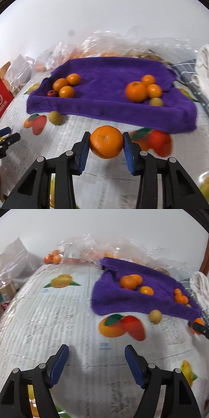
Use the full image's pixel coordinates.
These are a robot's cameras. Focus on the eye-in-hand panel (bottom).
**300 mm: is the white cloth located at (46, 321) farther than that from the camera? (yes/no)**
no

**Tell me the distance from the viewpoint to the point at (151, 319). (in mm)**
173 mm

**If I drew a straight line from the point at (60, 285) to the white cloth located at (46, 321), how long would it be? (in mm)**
105 mm

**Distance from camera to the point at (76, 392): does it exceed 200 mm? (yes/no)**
no

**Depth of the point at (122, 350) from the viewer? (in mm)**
130 mm

